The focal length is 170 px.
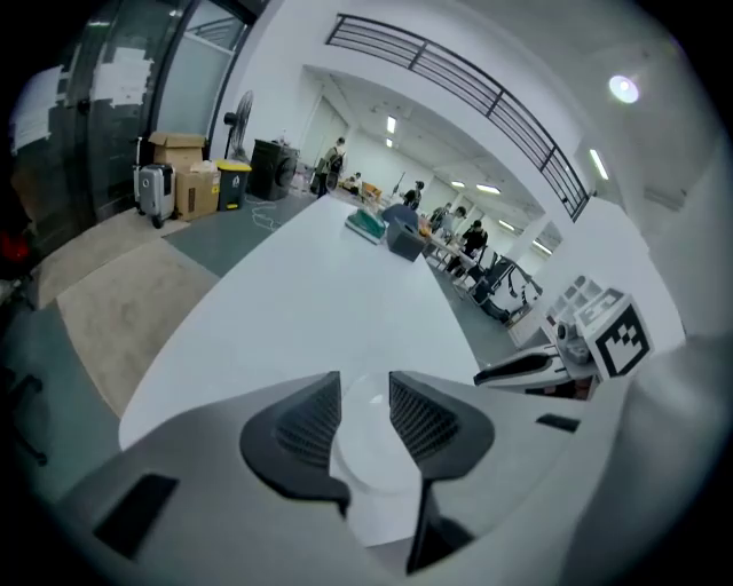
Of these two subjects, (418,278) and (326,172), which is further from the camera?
(326,172)

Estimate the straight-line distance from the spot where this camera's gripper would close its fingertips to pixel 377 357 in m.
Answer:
0.17

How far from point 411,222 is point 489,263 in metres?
2.09

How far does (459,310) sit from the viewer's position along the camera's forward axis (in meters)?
2.49

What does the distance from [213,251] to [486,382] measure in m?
1.77

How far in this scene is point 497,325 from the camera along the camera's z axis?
9.345ft

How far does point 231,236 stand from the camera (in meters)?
1.39

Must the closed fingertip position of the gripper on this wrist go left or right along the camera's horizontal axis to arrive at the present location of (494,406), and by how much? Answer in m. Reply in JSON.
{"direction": "right", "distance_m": 0.046}

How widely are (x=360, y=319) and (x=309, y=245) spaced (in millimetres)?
248

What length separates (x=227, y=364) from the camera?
0.532 feet

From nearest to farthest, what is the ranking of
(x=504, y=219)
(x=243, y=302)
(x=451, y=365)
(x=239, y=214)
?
(x=243, y=302) → (x=451, y=365) → (x=239, y=214) → (x=504, y=219)

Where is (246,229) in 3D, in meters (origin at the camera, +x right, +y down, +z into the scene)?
(-1.239, -0.643, 1.575)

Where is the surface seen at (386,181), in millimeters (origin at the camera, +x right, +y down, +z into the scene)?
(722, -3556, 5095)

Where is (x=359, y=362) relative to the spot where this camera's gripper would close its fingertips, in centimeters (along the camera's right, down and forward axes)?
(-1.6, 5.6, 14.2)

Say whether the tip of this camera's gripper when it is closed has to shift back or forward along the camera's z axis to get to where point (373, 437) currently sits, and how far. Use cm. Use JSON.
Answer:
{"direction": "forward", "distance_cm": 6.4}

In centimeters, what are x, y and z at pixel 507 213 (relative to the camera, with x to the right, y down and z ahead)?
(445.5, -239.1, 422.3)

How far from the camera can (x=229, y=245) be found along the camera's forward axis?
1297 mm

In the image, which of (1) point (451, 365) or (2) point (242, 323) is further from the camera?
(1) point (451, 365)

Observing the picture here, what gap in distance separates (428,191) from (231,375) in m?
6.54

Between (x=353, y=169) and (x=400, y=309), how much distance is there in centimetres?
603.8

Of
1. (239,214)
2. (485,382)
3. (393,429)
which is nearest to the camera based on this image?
(485,382)

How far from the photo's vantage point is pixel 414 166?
4.77m

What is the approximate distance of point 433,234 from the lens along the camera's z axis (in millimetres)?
3463

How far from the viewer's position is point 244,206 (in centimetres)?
189.7

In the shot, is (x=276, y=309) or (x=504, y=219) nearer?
(x=276, y=309)

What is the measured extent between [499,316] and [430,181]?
15.221ft

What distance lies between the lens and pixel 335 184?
3.92 metres
